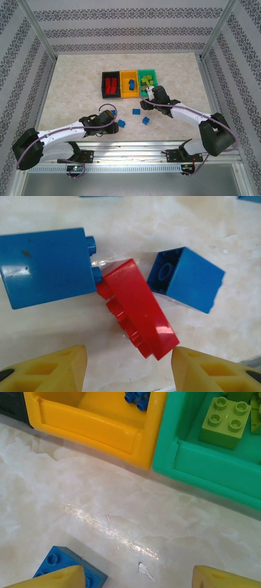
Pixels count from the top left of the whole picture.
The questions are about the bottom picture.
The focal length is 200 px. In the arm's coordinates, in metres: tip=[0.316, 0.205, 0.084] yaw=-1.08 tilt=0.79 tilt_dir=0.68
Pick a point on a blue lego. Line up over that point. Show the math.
Blue lego: pixel (62, 560)
Spot straight below the gripper: (155, 571)
Gap right in the picture ≈ -0.070 m
Gap up in the picture ≈ 0.008 m
Picture right, in the arm's axes = (cos(yaw), sin(yaw)) = (cos(-1.08), sin(-1.08)) = (0.471, -0.882)
Picture up, in the arm's axes = (-sin(yaw), cos(yaw)) = (0.882, 0.471)
Move = gap right · picture right + gap up · picture up = -0.070 · (0.471, -0.882) + 0.008 · (0.882, 0.471) = (-0.026, 0.066) m
Goal = tip + move = (0.316, 0.205) + (-0.026, 0.066) = (0.290, 0.271) m
Length of the move = √((-0.026)² + 0.066²) = 0.071 m
Lined up before moving (within 0.02 m)? 0.071 ≥ 0.02, so no
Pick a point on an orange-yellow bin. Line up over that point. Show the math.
Orange-yellow bin: pixel (96, 419)
Spot straight below the gripper: (155, 571)
Gap right in the picture ≈ -0.037 m
Gap up in the picture ≈ 0.112 m
Picture right, in the arm's axes = (cos(yaw), sin(yaw)) = (cos(-1.08), sin(-1.08)) = (0.471, -0.882)
Picture up, in the arm's axes = (-sin(yaw), cos(yaw)) = (0.882, 0.471)
Move = gap right · picture right + gap up · picture up = -0.037 · (0.471, -0.882) + 0.112 · (0.882, 0.471) = (0.081, 0.085) m
Goal = tip + move = (0.316, 0.205) + (0.081, 0.085) = (0.397, 0.290) m
Length of the move = √(0.081² + 0.085²) = 0.117 m
Lined up before moving (within 0.02 m)? 0.117 ≥ 0.02, so no
